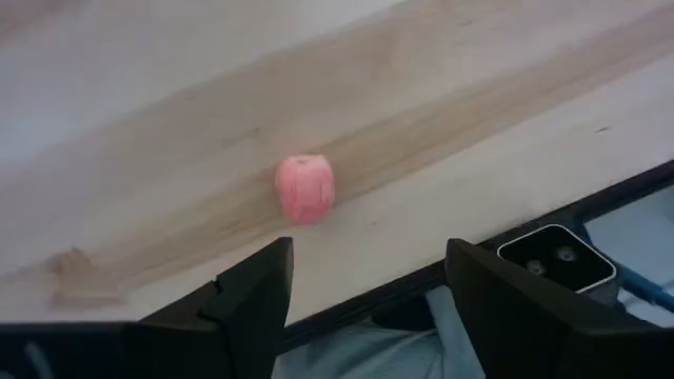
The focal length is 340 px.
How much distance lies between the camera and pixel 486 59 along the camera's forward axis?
0.166m

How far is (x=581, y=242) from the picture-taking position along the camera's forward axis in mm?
175

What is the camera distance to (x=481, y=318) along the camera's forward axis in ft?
0.277

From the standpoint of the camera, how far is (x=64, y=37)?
122mm

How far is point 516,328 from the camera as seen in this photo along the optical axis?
7.1 cm

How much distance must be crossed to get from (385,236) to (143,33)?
0.494 feet

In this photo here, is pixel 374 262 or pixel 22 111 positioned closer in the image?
pixel 22 111

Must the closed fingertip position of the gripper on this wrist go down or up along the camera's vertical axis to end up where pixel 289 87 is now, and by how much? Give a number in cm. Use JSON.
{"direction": "up", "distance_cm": 6.5}

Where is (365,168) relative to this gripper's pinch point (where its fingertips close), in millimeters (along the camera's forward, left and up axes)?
(67, -3, 31)

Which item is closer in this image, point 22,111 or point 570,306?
point 570,306

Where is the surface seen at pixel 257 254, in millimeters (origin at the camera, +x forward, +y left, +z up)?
(91, 22, -16)

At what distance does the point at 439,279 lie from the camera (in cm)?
21.9

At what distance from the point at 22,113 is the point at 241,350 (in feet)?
0.445

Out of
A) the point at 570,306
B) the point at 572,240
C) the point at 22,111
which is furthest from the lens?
the point at 572,240

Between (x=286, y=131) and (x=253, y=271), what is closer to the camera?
(x=253, y=271)

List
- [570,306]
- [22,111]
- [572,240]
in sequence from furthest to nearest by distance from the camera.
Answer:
[572,240], [22,111], [570,306]

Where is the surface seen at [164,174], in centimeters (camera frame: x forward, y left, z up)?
(15.3, 7.9, 0.8)

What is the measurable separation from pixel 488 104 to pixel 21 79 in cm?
20.2

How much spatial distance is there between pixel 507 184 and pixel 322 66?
0.130 m

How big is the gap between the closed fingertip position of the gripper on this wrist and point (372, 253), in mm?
95

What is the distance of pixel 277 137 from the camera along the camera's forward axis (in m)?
0.159

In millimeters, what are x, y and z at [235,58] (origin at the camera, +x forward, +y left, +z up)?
(139, 43, 55)

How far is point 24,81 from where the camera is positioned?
0.125m

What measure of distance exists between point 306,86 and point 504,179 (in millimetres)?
129

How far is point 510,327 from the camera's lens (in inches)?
2.87

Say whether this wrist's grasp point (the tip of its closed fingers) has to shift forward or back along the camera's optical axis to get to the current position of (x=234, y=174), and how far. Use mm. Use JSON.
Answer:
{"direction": "forward", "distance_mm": 52}

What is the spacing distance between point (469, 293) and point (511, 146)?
131 mm
